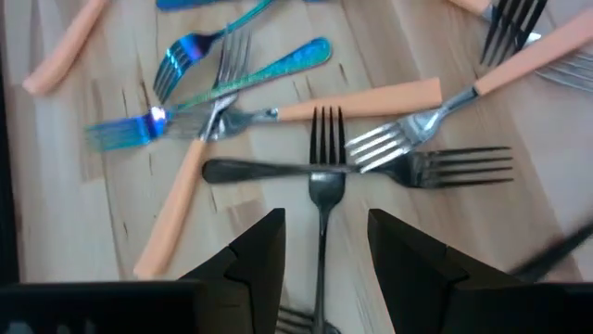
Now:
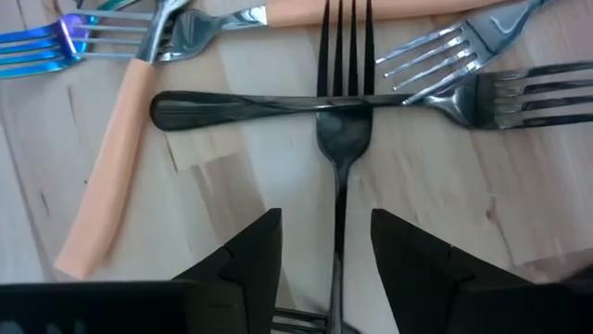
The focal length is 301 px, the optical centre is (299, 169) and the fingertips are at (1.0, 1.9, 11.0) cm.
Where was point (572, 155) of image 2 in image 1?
[475, 207]
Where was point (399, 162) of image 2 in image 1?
[363, 208]
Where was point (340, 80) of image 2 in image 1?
[324, 154]
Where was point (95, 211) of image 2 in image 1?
[162, 236]
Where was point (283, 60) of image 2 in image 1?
[288, 141]
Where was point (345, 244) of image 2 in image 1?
[326, 262]
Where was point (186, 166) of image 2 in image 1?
[223, 208]
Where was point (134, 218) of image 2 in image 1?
[186, 242]
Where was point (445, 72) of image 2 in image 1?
[389, 151]
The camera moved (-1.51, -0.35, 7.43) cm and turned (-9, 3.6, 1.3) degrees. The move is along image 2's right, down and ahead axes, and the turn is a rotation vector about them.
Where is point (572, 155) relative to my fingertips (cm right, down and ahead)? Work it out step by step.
In image 1: (475, 207)
Lens distortion: small
Without the rotation = (475, 207) rotated by (9, -3.6, -1.3) degrees = (450, 155)
Parallax in x = 450 - 572 = -122 px
Pixels from centre = 450 - 299 = 151 px
Depth = (focal length × move right - pixels from centre × move ahead) / parallax = (301 × (-1.51) - 151 × 7.43) / (-122) = (-454.51 - 1121.93) / (-122) = -1576.44 / (-122) = 12.9 cm
Right of the camera ≈ 11.9 cm
Down from the camera ≈ -0.6 cm
From the fingertips = (right, down, depth) - fingertips = (11.9, -0.6, 12.9) - (1.0, 1.9, 11.0) = (10.9, -2.5, 1.9) cm
Is that point where the fingertips would close? no
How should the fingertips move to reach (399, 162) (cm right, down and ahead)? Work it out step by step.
In image 1: (363, 208)
Lens distortion: small
Without the rotation = (363, 208) rotated by (9, -3.6, -1.3) degrees = (343, 159)
Parallax in x = 343 - 399 = -56 px
Pixels from centre = 343 - 299 = 44 px
Depth = (focal length × move right - pixels from centre × move ahead) / parallax = (301 × (-1.51) - 44 × 7.43) / (-56) = (-454.51 - 326.92) / (-56) = -781.43 / (-56) = 14.0 cm
Right of the camera = (x - centre x) × depth / focal length = (399 - 299) × 14.0 / 301 = 4.7 cm
Down from the camera = (y - centre y) × depth / focal length = (162 - 169) × 14.0 / 301 = -0.3 cm
From the fingertips = (right, down, depth) - fingertips = (4.7, -0.3, 14.0) - (1.0, 1.9, 11.0) = (3.7, -2.2, 3.0) cm
Is that point where the fingertips would close? no
